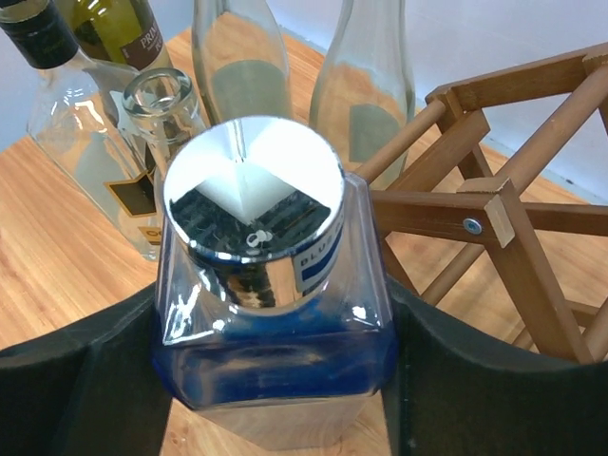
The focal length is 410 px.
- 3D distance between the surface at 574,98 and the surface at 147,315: 195 millimeters
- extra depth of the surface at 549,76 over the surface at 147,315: 106 millimeters
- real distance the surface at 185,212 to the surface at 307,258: 27 millimeters
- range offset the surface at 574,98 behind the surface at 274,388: 84 millimeters
